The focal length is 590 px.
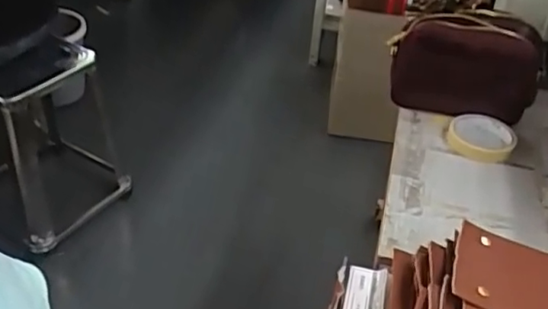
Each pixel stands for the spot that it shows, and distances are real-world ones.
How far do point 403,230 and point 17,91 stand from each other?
944 mm

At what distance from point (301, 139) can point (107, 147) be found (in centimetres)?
63.8

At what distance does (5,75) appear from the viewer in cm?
128.6

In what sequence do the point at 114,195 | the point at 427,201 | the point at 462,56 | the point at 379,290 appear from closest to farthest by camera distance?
the point at 379,290, the point at 427,201, the point at 462,56, the point at 114,195

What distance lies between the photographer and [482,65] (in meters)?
0.784

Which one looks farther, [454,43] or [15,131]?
[15,131]

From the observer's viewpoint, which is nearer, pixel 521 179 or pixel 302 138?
pixel 521 179

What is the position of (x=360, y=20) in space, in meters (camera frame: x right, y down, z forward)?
(0.263, -0.406, 1.782)

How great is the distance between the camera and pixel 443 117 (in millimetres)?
849

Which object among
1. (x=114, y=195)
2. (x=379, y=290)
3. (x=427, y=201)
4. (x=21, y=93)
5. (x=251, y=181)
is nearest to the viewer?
(x=379, y=290)

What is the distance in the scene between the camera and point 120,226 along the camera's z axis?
5.519 feet

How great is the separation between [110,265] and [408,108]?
1.106m

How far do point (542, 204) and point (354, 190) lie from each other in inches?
39.00

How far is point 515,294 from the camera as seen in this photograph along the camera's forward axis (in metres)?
0.505

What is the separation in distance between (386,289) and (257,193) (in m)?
1.196

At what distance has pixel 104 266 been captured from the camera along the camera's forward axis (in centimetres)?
166.6

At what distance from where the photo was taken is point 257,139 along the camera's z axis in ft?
6.391

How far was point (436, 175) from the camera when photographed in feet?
2.460

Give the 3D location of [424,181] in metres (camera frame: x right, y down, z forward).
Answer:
(0.190, 0.034, 0.736)

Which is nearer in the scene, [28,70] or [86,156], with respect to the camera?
[28,70]

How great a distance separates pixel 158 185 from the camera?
1.749 m

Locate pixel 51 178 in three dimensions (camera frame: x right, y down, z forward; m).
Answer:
(-0.687, 0.075, 1.828)

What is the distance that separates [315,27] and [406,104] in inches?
51.90
